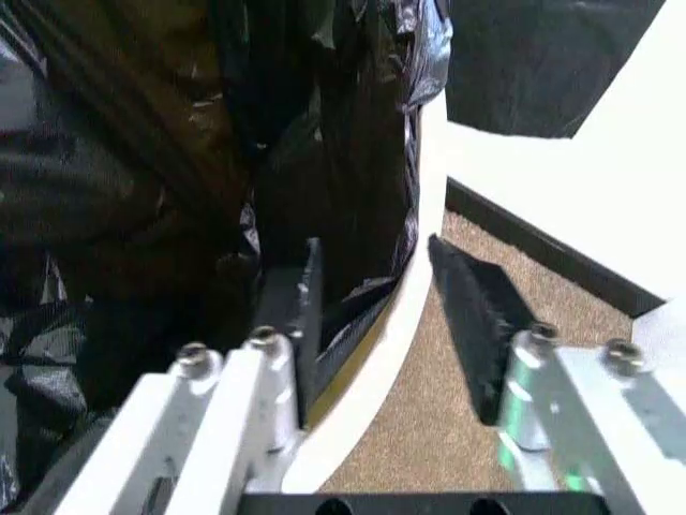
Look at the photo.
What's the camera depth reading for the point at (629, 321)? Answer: 56 centimetres
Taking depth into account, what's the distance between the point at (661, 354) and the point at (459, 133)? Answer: 37 centimetres
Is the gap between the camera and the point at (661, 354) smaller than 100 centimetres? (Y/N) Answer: Y
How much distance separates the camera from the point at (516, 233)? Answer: 58 centimetres
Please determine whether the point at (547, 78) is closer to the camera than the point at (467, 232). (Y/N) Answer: Y
